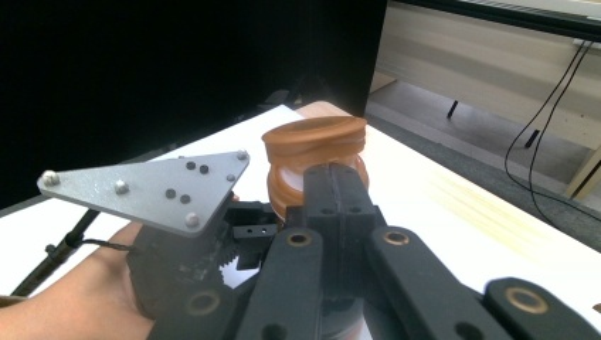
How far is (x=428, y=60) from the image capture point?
1.426 metres

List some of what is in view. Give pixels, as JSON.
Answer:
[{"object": "cap", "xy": [316, 142]}]

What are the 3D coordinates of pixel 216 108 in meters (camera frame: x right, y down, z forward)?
(-0.300, -0.220, 1.104)

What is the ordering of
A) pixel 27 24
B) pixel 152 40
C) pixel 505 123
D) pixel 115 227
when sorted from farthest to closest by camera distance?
pixel 505 123, pixel 152 40, pixel 27 24, pixel 115 227

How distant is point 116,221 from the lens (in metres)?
0.401

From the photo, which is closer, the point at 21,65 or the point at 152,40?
the point at 21,65

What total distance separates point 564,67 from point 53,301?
1.469 meters

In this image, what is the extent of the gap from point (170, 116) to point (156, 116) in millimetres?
45

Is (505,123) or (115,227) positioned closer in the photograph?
(115,227)

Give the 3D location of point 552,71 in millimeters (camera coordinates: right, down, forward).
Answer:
(916, -357, 1111)

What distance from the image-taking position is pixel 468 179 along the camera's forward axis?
4.643 ft

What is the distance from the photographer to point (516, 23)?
81.1cm

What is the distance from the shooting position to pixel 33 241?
1.252 ft

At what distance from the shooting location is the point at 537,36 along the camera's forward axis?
1.091 m

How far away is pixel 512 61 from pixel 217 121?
115.4 cm

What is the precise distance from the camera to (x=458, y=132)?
65.45 inches

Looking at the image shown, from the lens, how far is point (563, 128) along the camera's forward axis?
3.876ft

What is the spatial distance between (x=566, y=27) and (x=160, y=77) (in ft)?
3.538
